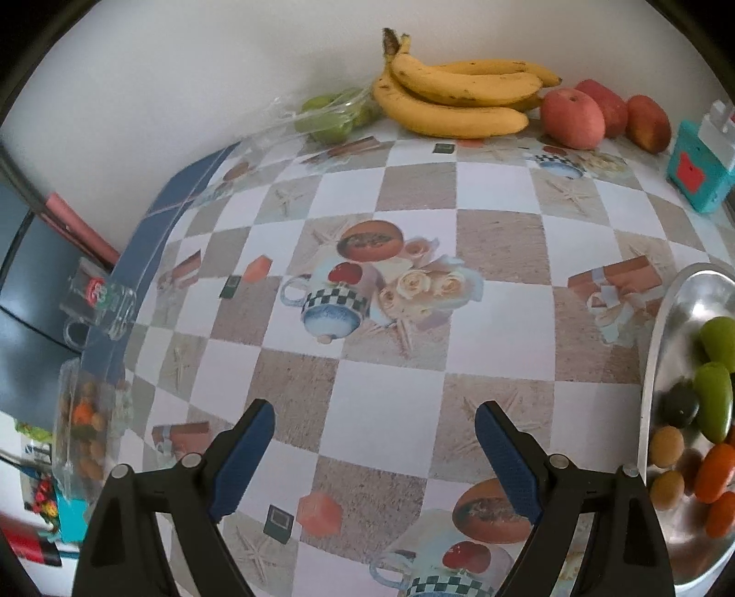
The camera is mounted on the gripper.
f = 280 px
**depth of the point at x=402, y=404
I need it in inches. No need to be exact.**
6

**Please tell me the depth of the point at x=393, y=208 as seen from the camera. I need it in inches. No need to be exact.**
8

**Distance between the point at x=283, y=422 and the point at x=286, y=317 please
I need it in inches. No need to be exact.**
3

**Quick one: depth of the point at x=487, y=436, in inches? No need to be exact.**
4

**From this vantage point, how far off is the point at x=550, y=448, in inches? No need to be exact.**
5

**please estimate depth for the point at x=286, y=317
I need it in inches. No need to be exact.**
8

